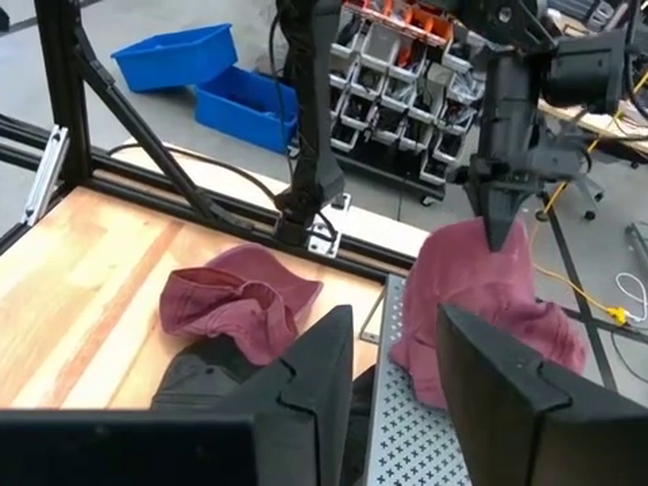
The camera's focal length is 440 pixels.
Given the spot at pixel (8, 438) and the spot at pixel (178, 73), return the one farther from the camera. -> spot at pixel (178, 73)
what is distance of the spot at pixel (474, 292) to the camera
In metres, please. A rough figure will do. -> 0.46
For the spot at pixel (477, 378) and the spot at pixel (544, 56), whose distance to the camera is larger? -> spot at pixel (544, 56)
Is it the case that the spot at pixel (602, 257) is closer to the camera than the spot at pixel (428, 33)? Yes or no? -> no
